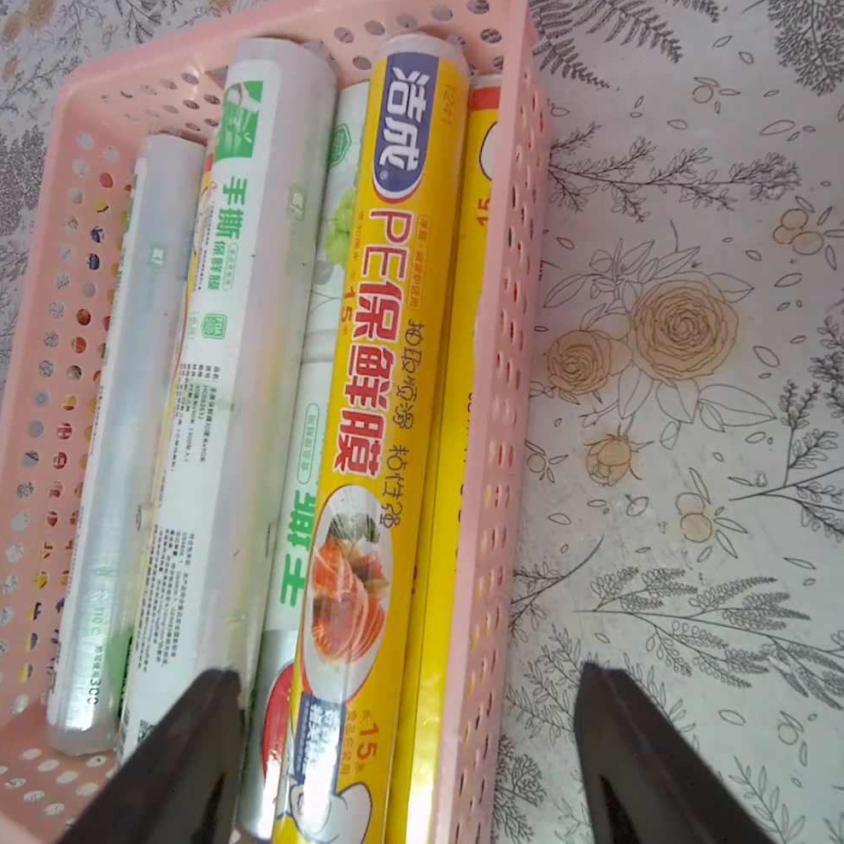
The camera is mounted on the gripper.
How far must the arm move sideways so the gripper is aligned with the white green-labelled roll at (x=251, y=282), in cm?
6.3 centimeters to the left

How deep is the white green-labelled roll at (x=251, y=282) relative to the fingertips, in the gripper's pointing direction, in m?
0.163 meters

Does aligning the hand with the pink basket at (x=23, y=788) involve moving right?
no

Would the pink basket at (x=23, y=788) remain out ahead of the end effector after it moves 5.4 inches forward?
no

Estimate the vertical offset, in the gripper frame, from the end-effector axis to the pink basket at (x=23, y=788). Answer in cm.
18.9 centimeters down

